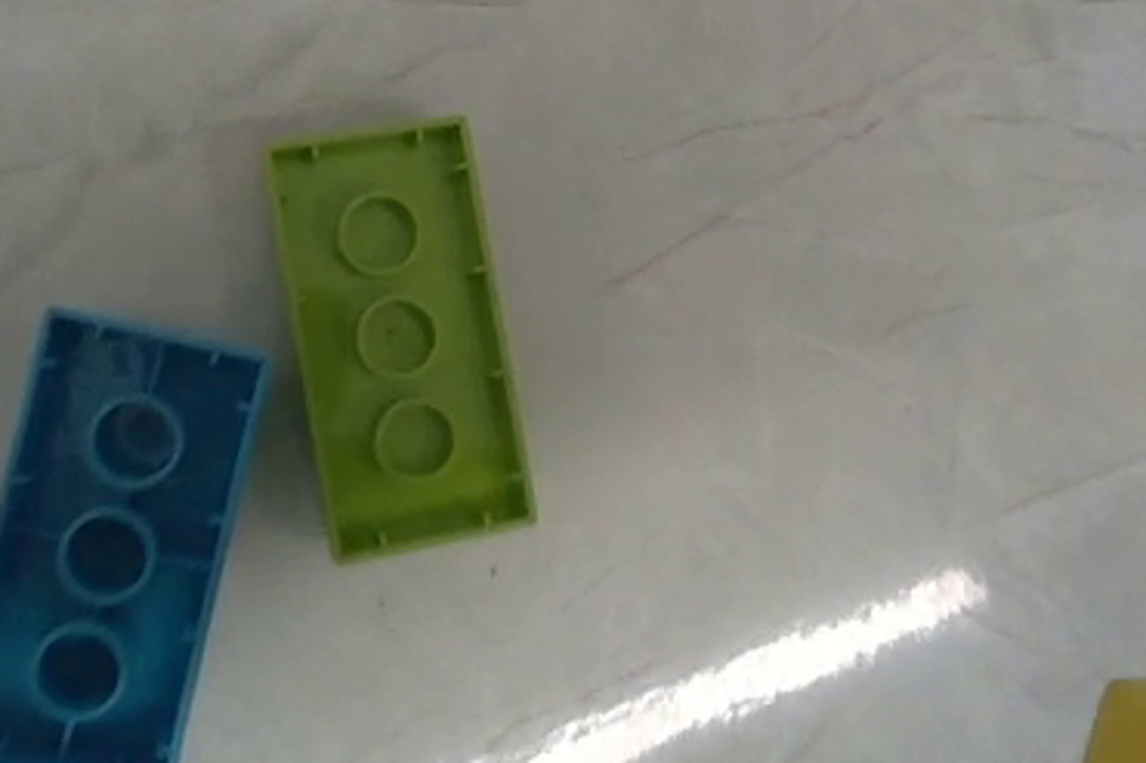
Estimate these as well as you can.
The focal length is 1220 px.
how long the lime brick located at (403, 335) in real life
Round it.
About 6 centimeters

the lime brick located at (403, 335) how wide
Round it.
About 3 centimeters

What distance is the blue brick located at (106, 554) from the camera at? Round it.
About 17 centimeters

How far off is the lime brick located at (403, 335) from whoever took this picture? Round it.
About 19 centimeters

